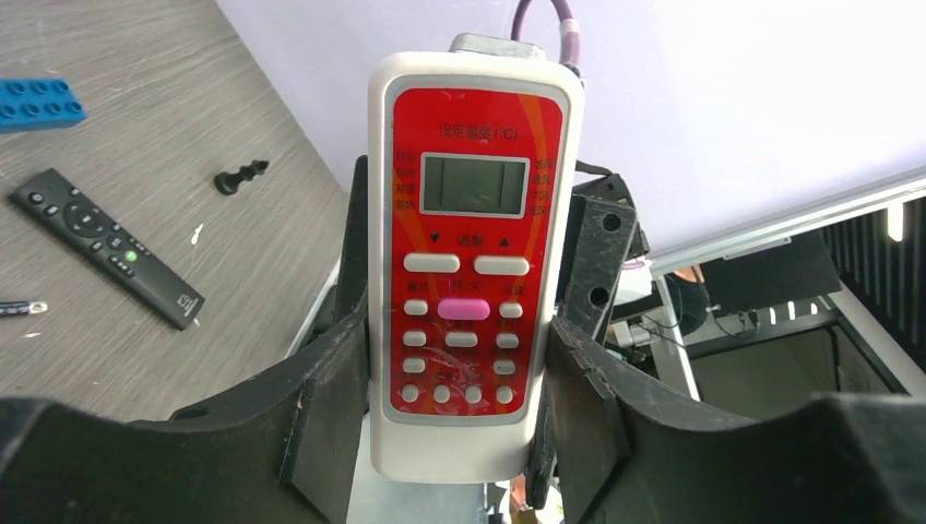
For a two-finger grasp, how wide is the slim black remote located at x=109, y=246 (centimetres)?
roughly 3.7 cm
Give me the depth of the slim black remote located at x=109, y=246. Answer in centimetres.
roughly 36.3 cm
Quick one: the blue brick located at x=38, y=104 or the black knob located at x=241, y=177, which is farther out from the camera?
the black knob
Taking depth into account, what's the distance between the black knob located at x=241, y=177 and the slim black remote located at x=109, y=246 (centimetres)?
roughly 16.5 cm
